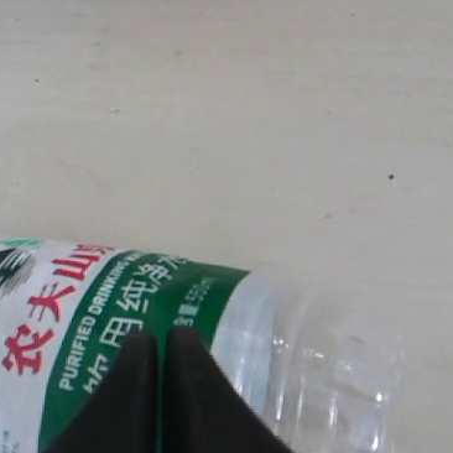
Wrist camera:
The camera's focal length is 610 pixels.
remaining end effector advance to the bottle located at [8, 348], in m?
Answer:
Approximately 0.018 meters
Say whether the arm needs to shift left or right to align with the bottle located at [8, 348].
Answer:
Left
